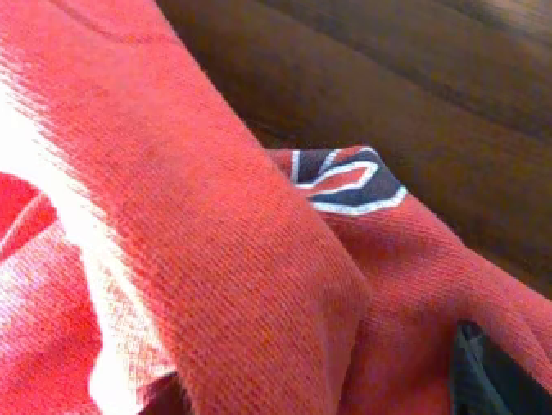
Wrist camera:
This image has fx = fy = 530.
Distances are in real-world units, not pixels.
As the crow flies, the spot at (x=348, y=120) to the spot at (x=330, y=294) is 1.6 inches.
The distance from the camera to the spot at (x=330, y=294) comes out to 3.4 inches.
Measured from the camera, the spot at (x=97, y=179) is 3.2 inches away.
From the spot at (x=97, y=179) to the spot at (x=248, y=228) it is 0.9 inches.
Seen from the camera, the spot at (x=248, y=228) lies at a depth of 3.3 inches.
